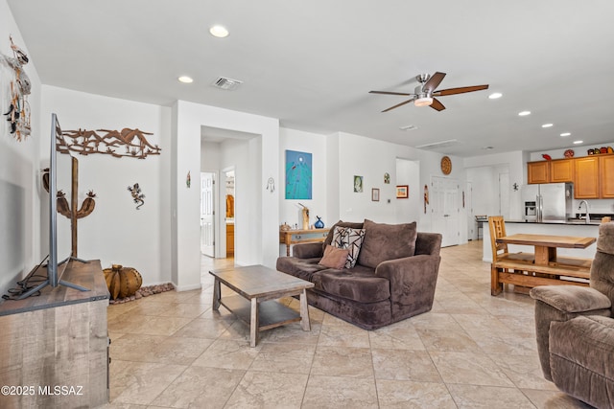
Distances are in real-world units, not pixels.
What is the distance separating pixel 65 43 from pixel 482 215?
1071 cm

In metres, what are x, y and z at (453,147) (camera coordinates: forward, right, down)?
(7.36, 3.48, -1.37)

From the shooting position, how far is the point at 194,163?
4.28m

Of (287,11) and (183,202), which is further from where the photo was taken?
(183,202)

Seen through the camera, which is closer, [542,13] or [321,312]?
[542,13]

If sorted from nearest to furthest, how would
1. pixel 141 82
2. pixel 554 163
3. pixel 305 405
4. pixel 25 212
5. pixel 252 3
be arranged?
pixel 305 405 → pixel 252 3 → pixel 25 212 → pixel 141 82 → pixel 554 163

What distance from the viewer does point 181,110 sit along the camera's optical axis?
13.7ft

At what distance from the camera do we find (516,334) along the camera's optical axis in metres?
2.70

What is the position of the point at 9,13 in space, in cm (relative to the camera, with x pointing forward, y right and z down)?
(225, -217, -139)

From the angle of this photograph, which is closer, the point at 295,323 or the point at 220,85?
the point at 295,323

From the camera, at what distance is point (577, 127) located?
18.5 ft

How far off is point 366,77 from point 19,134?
10.6 feet

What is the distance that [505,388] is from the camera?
1916 mm

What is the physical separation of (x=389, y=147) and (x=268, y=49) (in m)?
4.65

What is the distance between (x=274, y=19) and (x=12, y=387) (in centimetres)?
275

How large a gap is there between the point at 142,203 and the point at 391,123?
4.10 m

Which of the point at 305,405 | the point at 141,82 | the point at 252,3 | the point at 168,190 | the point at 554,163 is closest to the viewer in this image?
the point at 305,405

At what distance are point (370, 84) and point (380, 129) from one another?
7.25 feet

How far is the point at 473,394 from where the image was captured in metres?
1.86

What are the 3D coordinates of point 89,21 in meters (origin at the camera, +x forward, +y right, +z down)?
(2.43, -1.71, -1.44)

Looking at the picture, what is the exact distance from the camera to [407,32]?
256 centimetres

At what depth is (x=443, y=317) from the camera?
3.12 m

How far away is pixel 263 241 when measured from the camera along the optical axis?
193 inches
